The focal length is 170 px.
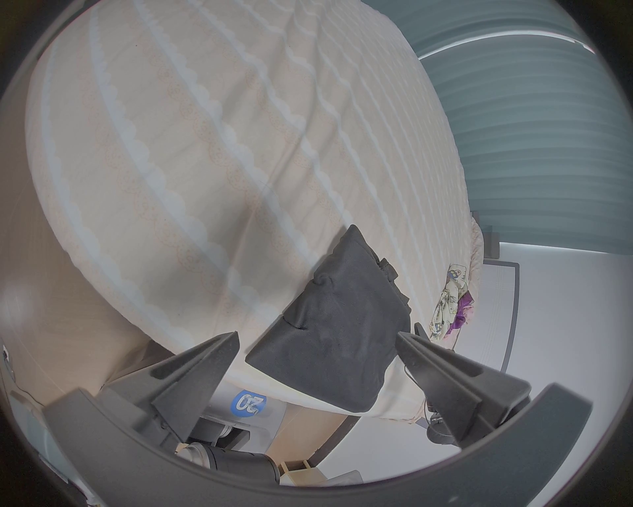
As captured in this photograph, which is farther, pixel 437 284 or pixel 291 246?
pixel 437 284

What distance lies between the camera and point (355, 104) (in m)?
0.21

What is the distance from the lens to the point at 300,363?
172 mm

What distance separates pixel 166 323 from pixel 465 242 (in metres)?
1.30

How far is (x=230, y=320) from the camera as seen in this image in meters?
0.14

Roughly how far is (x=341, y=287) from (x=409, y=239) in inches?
9.36

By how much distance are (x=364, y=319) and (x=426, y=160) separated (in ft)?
1.54

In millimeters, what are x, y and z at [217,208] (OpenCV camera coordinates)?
(-82, -38, 128)

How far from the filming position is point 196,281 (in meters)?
0.12

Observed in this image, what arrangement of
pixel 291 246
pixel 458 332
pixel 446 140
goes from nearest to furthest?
pixel 291 246, pixel 446 140, pixel 458 332

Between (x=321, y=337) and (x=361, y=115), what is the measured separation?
32.7cm

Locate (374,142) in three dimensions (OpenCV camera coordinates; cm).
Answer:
(9.8, -18.6, 24.7)

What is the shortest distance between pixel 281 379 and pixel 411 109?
0.66m

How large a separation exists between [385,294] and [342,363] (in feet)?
0.38

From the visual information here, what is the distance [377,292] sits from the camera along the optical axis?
0.22m

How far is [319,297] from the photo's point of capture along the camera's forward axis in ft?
0.56

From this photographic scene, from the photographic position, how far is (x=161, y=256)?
10.6cm

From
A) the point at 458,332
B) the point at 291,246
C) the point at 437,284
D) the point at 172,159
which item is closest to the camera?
the point at 172,159

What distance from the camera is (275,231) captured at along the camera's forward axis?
0.524ft

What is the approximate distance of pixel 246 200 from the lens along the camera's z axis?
14.2 centimetres

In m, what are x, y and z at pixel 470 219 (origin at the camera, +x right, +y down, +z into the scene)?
(1.164, -0.262, 1.004)

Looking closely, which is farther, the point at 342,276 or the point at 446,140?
the point at 446,140

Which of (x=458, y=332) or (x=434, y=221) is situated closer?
(x=434, y=221)
